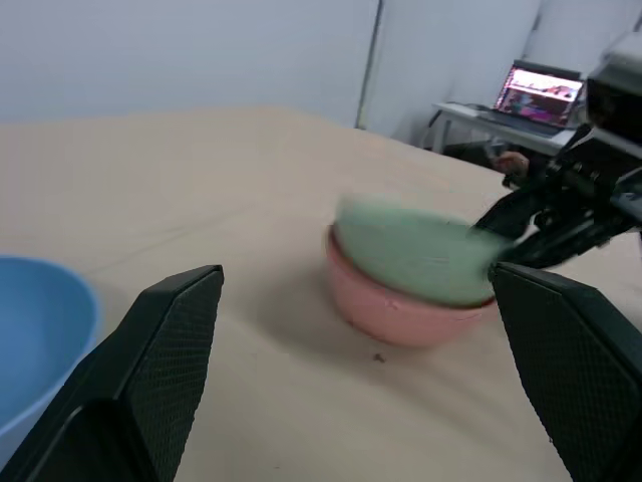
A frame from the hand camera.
How much extra depth does the point at column 571, row 236 have over the point at column 506, row 304?
4.6 inches
How much farther away does the pink bowl near column 391, row 313 sit than the point at column 583, row 415?
7.1 inches
How much distance separates the camera from the point at column 343, row 329?
10.9 inches
What's the camera depth reading for the point at column 526, row 255?
8.8 inches
How far away does the point at column 396, row 310 sit from the point where this was shot?
9.6 inches
So how far away from us is the point at column 194, row 306 in this picture?
3.2 inches
